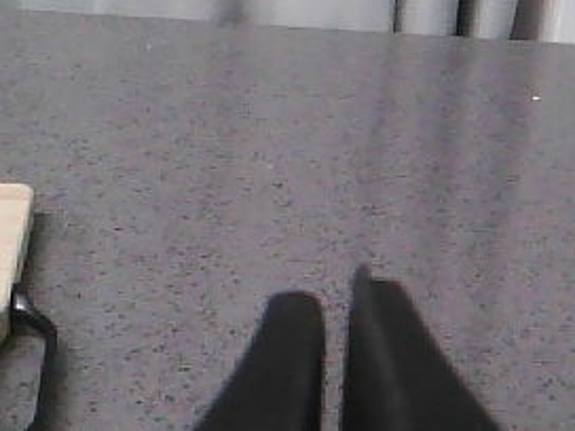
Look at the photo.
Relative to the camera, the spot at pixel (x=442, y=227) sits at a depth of 54.0 centimeters.
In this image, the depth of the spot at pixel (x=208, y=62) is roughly 71.7 centimeters.
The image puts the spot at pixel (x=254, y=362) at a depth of 9.8 centimeters.
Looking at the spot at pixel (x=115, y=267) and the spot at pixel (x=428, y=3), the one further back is the spot at pixel (x=428, y=3).
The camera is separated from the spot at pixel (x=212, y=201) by 54.8 centimeters.
